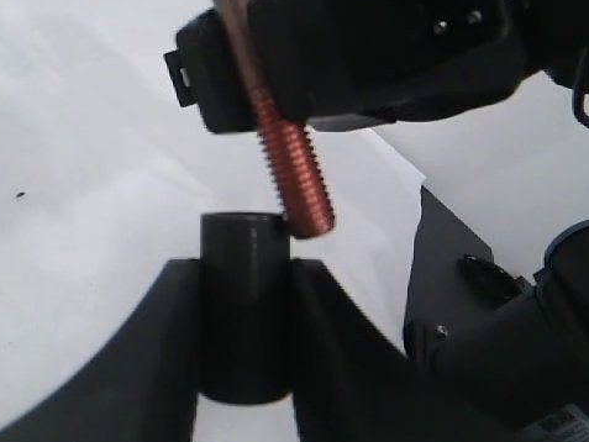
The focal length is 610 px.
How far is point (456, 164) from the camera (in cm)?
66.6
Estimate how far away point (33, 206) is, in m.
0.289
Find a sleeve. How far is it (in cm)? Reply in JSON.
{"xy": [245, 325], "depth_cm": 10.2}
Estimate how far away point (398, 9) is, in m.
0.124
